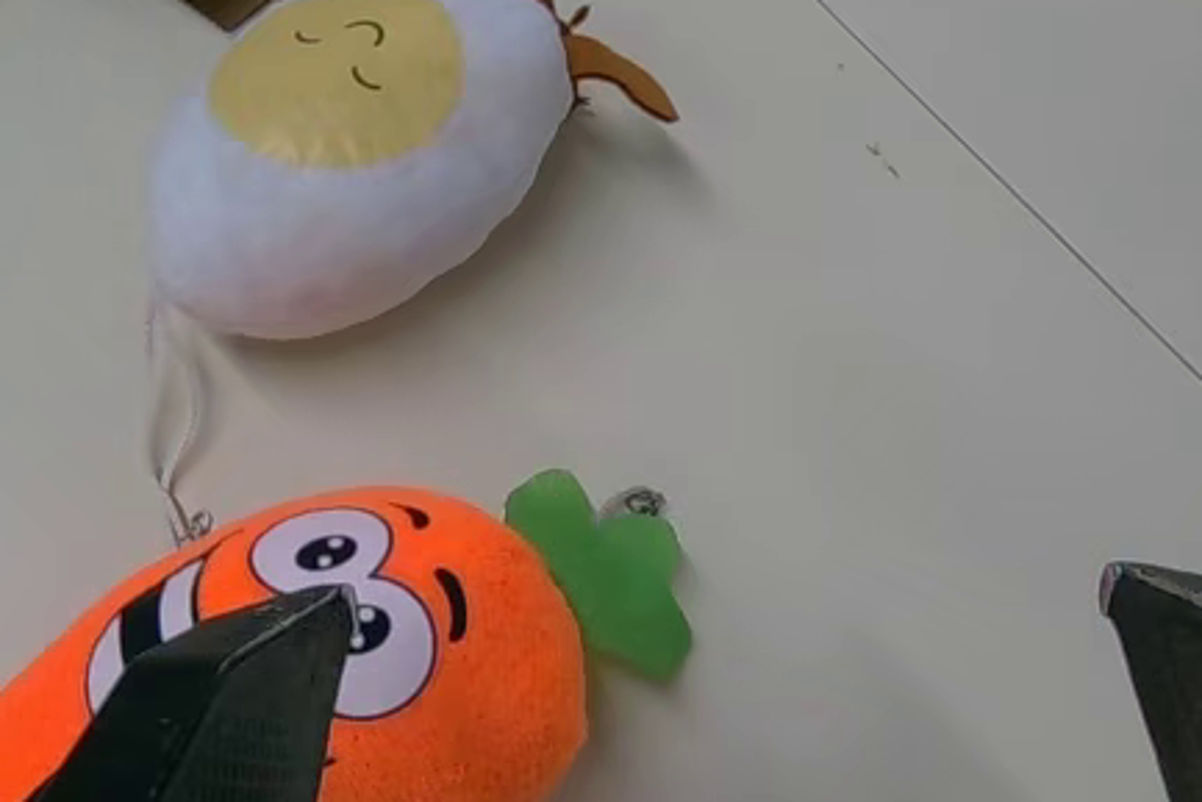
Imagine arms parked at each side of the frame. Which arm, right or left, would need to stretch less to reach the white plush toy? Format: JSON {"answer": "left"}
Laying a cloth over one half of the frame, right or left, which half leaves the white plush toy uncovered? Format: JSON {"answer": "right"}
